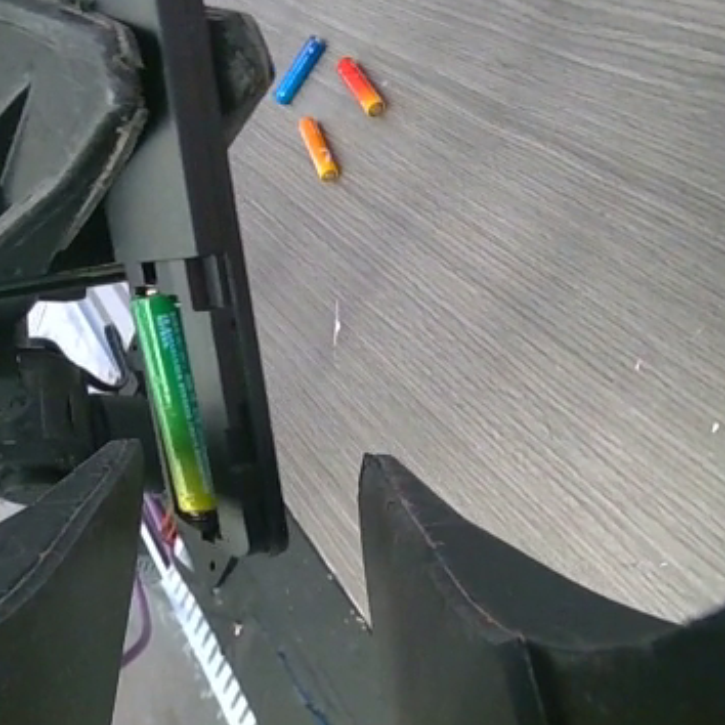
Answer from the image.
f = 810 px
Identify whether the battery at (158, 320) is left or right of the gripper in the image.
left
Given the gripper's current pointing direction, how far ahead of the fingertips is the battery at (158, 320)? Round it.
about 2 centimetres
